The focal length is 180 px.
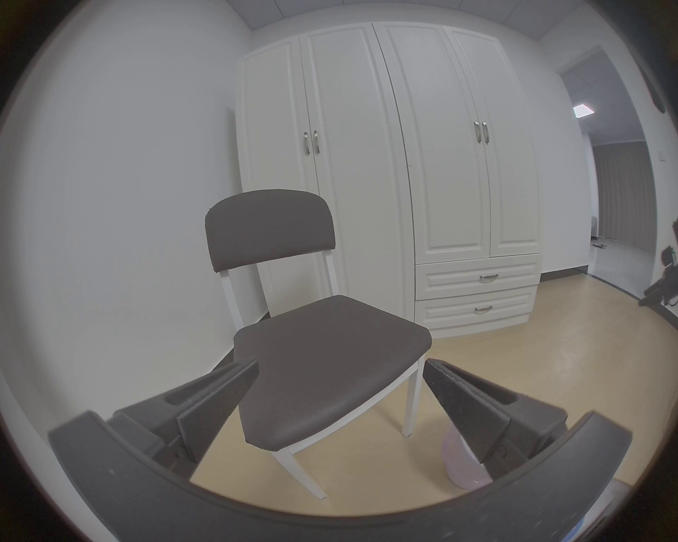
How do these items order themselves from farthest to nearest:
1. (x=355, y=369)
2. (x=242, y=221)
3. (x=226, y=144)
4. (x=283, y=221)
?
(x=226, y=144) → (x=283, y=221) → (x=242, y=221) → (x=355, y=369)

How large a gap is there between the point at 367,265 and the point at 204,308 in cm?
83.2

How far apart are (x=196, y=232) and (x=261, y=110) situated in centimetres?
69.3

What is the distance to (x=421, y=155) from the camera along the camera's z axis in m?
0.67

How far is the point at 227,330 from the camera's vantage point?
0.91 metres

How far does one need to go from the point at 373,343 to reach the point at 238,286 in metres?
0.99

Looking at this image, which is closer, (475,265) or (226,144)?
(475,265)

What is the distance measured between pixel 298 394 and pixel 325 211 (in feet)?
1.70

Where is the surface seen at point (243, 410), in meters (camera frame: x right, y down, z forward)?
(-0.143, 0.209, 0.215)

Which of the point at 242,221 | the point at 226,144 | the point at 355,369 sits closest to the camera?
the point at 355,369

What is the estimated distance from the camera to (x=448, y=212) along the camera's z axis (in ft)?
2.38

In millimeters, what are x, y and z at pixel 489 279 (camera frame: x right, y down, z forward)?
(770, 39, 766)

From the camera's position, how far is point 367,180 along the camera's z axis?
2.421 ft

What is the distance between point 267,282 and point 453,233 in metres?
0.96

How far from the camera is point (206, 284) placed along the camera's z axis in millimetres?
809

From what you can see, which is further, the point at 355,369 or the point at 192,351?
the point at 192,351

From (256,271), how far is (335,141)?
96.4 cm

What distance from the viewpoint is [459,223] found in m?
0.73

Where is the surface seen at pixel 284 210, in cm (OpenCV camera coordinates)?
(-15.9, -17.9, 51.1)

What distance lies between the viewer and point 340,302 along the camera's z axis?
55.4 centimetres

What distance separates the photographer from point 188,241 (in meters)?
0.71

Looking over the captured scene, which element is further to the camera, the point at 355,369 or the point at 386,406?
the point at 386,406

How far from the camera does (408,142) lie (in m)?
0.66
